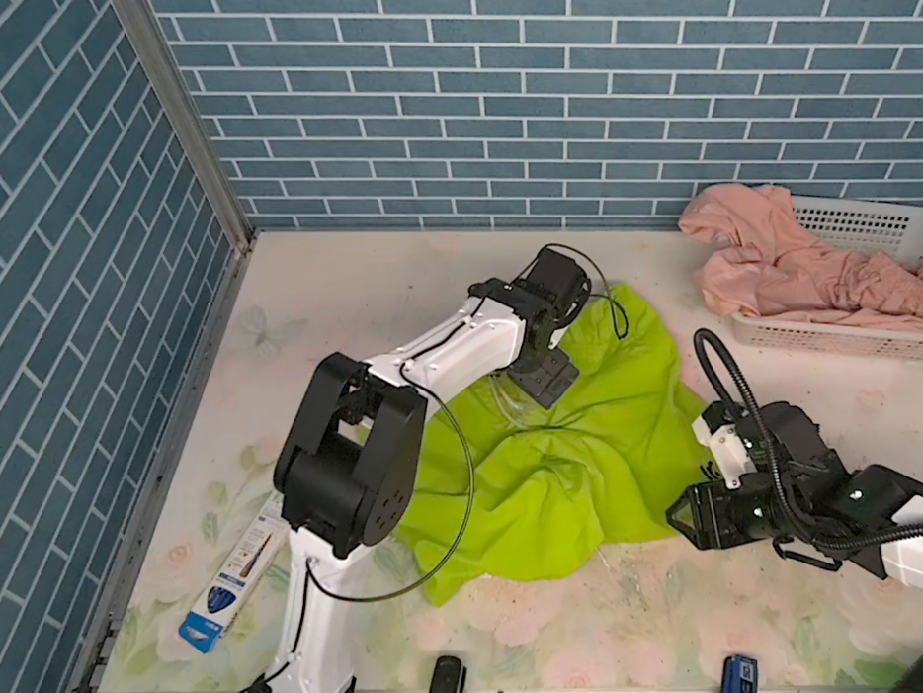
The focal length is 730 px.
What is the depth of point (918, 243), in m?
1.150
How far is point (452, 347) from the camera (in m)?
0.635
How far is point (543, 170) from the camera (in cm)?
119.3
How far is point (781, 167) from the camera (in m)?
1.183
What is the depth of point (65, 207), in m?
0.842
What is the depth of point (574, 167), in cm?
118.9
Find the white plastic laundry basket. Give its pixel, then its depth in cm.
(918, 233), 114.9 cm
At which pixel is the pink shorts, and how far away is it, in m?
(753, 258), 1.102 m
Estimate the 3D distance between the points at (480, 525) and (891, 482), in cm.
45.8
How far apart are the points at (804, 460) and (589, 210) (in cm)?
69.6
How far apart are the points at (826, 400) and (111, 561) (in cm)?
97.8
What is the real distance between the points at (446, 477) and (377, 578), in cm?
14.2
